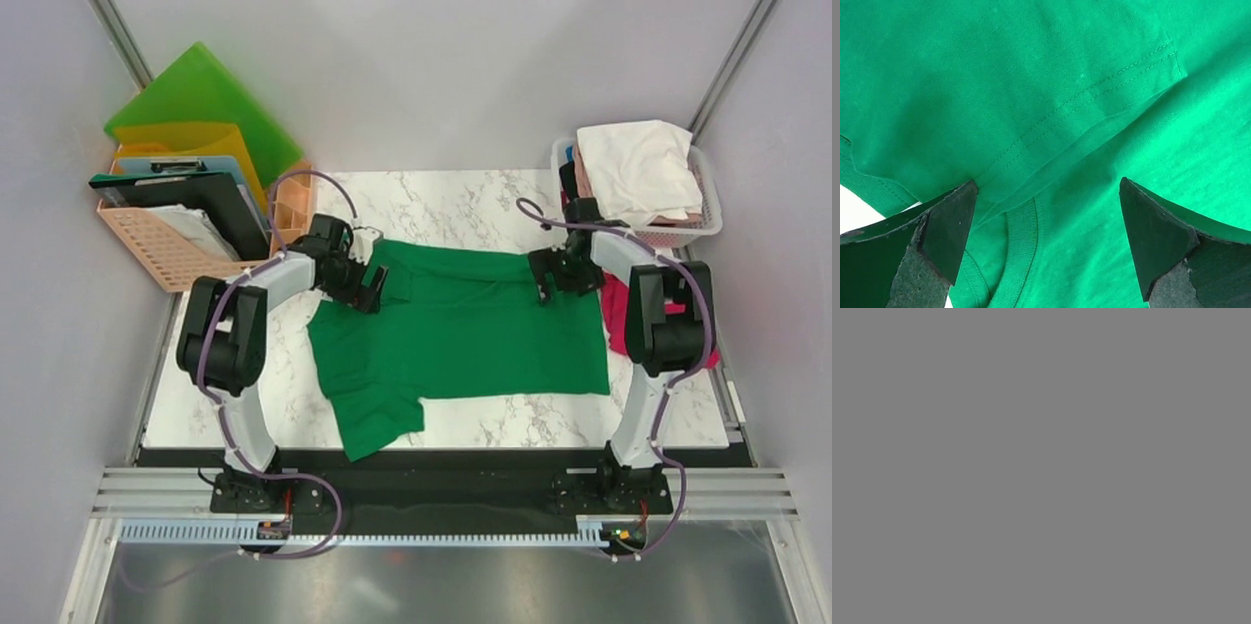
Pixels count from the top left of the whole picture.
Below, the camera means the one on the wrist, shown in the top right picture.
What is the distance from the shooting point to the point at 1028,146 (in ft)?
0.47

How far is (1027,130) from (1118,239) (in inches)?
4.10

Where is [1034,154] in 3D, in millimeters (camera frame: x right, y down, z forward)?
(-8, -1, 146)

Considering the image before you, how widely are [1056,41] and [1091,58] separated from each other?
0.067 ft

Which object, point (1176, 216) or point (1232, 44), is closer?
point (1176, 216)

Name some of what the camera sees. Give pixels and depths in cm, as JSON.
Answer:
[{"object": "ribbed collar", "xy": [1023, 247], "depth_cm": 16.9}]

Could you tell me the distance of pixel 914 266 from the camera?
3.24 inches

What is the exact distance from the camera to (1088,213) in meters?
0.17

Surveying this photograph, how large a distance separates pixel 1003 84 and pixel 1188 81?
4.19 inches

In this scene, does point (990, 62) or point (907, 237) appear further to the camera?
point (990, 62)

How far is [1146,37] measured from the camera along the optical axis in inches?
5.20

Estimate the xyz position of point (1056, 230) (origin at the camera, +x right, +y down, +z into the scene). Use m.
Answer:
(0.005, 0.050, 0.168)

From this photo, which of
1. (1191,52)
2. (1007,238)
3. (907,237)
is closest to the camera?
(907,237)

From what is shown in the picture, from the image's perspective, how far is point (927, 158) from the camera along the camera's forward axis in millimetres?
137

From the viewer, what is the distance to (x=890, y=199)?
5.63 inches

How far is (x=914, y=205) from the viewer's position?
145 millimetres

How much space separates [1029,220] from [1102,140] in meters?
0.07

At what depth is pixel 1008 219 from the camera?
16.1cm
